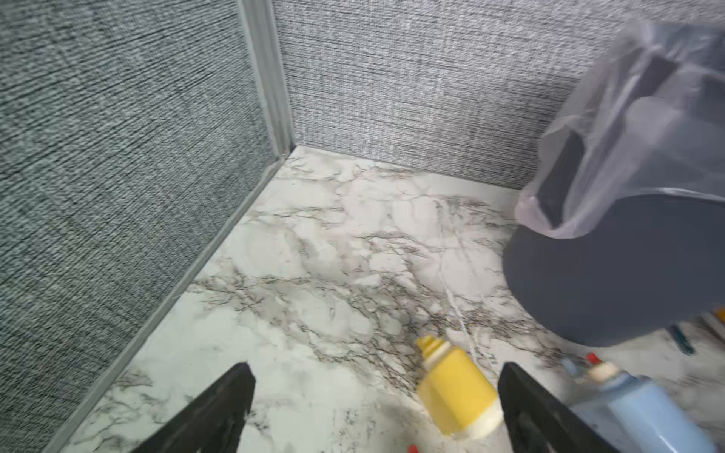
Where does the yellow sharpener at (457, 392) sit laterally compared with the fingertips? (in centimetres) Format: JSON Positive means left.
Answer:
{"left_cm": -7.5}
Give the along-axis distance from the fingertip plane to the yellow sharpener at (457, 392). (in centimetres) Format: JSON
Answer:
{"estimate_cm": 7.3}
